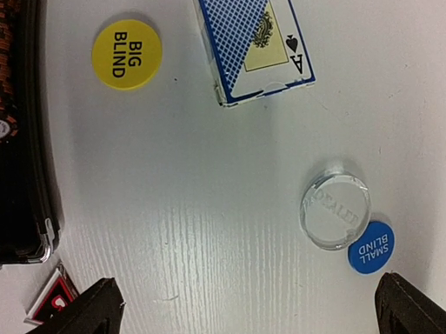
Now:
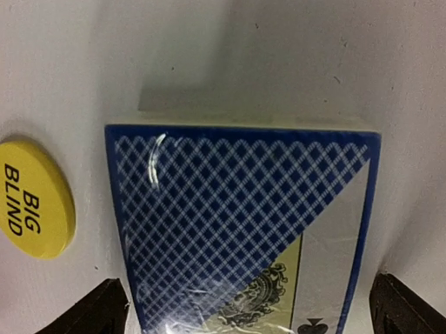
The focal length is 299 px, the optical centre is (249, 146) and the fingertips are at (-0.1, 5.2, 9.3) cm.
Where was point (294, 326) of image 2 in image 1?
[284, 41]
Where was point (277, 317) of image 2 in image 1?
[276, 37]
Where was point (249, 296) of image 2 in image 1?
[261, 28]
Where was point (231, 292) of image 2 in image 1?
[254, 28]
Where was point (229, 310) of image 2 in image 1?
[256, 37]
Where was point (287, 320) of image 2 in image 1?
[280, 38]
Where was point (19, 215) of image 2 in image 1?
[124, 60]
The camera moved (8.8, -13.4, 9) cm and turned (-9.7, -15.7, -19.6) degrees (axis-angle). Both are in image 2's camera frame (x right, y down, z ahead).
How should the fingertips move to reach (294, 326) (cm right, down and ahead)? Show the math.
Match in image 1: (284, 41)
Lens distortion: too large to triangulate
Depth ≈ 7.5 cm
Right of the camera ≈ 1.3 cm
Down from the camera ≈ 5.2 cm
Offset = (right, down, depth) - fingertips = (1.3, 5.2, 7.5) - (-0.1, 5.2, 9.3) = (1.4, 0.0, -1.8) cm
Would the fingertips close on that exact spot? yes
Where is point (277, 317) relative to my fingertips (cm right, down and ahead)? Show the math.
Match in image 1: (276, 37)
Lens distortion: too large to triangulate
Depth ≈ 7.5 cm
Right of the camera ≈ 0.8 cm
Down from the camera ≈ 4.8 cm
Offset = (right, down, depth) - fingertips = (0.8, 4.8, 7.5) - (-0.1, 5.2, 9.3) = (0.9, -0.4, -1.8) cm
Would the fingertips close on that exact spot? maybe
